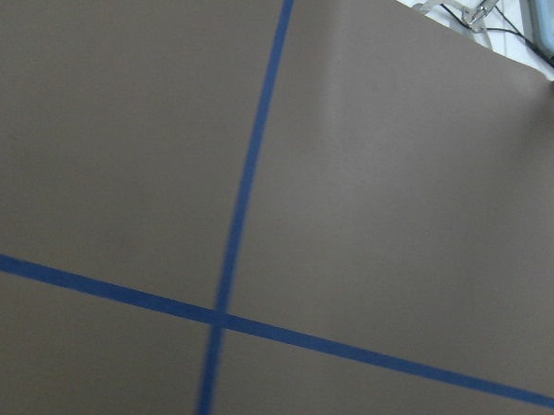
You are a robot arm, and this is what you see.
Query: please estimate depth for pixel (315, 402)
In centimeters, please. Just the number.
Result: 30.0
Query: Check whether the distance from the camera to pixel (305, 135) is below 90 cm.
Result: yep
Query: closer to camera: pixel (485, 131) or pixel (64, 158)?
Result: pixel (64, 158)
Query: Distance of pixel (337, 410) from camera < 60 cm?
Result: yep
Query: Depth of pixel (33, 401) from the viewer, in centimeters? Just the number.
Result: 25.6
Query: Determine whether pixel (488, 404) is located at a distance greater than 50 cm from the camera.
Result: nope
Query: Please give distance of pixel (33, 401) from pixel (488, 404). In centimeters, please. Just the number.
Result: 31.8
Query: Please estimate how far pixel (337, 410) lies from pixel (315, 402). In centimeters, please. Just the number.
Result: 1.7
